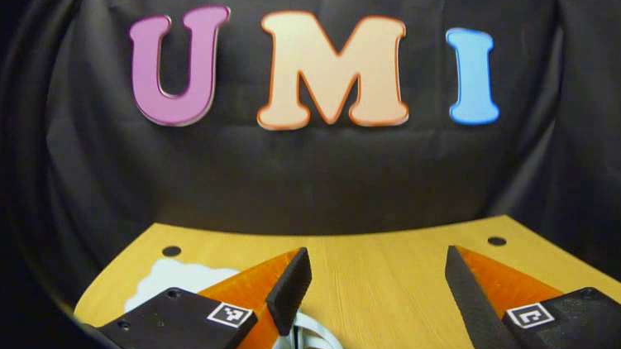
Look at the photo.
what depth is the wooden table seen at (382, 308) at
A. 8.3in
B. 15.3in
B
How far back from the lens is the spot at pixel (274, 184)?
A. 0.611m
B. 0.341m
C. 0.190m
A
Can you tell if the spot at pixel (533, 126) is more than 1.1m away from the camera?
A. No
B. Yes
A
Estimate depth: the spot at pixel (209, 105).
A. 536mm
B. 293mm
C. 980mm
A
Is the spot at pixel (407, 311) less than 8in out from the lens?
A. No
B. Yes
A
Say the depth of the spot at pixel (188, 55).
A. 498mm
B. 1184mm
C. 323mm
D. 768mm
A
